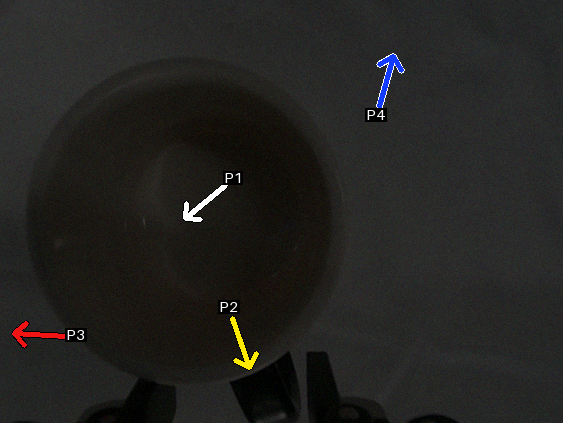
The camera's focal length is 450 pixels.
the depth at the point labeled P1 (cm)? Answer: 20.2
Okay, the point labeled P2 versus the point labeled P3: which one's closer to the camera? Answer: point labeled P2
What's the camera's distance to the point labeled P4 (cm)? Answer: 23.9
